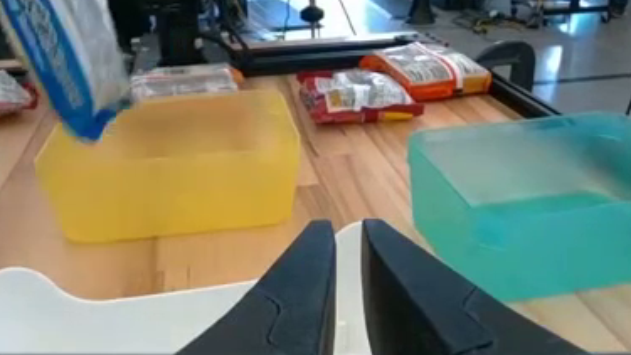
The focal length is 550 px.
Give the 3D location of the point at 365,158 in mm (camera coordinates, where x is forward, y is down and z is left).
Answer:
(516, -18, -47)

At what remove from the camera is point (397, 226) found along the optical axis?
417 millimetres

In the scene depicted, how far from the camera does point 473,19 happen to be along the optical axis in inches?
175.24

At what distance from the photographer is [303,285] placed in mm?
77

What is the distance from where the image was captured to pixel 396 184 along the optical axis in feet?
1.551

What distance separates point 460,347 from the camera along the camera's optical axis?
0.211ft

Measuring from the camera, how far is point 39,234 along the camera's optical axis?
40.8 centimetres

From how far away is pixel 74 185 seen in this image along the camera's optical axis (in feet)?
1.239

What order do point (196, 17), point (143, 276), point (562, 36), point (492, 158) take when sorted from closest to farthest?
point (143, 276) → point (492, 158) → point (196, 17) → point (562, 36)

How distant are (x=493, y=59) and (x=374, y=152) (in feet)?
0.913

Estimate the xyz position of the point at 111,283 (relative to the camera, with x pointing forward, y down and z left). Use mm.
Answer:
(357, 69, 133)

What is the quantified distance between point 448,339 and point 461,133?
1.197ft

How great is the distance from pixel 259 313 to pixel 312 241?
0.028 metres

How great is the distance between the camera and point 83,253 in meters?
0.388

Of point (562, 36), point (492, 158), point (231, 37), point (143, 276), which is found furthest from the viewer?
point (562, 36)

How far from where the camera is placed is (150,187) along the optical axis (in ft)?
1.281

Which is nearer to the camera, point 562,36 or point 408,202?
point 408,202

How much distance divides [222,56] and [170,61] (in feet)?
0.249

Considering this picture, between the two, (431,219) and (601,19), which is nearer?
(431,219)

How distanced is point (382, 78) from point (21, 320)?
48.2 cm

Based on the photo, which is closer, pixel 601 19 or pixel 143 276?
pixel 143 276

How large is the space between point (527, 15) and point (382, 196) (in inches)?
184.64

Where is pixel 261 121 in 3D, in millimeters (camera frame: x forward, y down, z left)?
(470, -48, 47)
